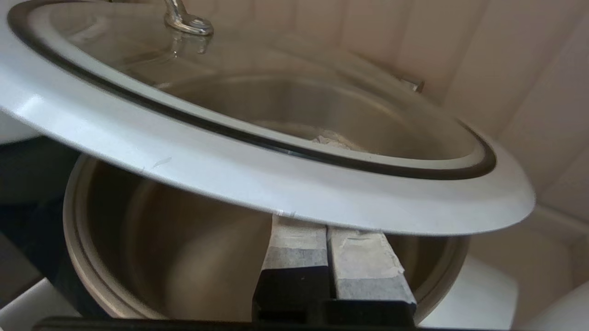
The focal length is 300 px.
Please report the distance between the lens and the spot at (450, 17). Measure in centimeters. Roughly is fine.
Approximately 32cm.
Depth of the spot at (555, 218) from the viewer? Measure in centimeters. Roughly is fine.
Around 33cm.
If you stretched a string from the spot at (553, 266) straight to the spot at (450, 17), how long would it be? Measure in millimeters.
About 291mm.
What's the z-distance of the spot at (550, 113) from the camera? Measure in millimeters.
Approximately 309mm.
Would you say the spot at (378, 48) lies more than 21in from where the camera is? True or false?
False
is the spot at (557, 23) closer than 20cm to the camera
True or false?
False
